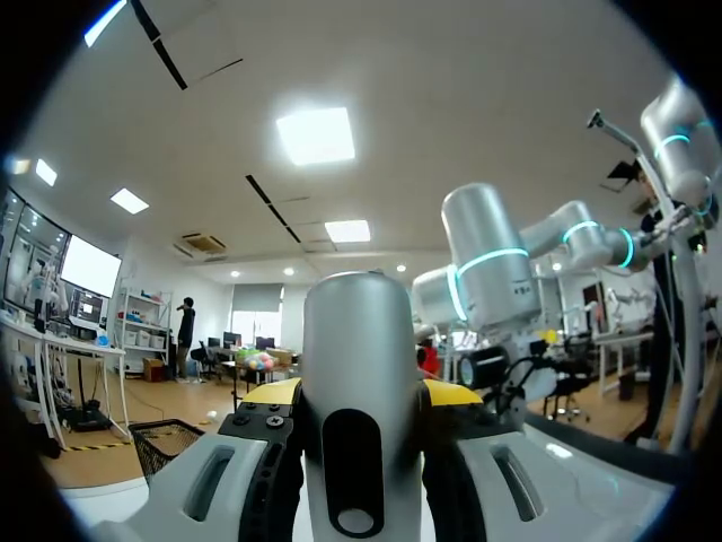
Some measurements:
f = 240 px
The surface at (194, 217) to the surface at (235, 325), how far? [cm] About 316.9 centimeters
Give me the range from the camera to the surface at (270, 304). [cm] About 518.5 centimeters
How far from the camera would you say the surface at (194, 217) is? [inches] About 107.5 inches
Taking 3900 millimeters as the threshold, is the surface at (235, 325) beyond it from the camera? Yes
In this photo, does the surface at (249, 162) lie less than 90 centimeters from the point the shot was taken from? No
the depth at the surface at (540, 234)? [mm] About 539 millimeters
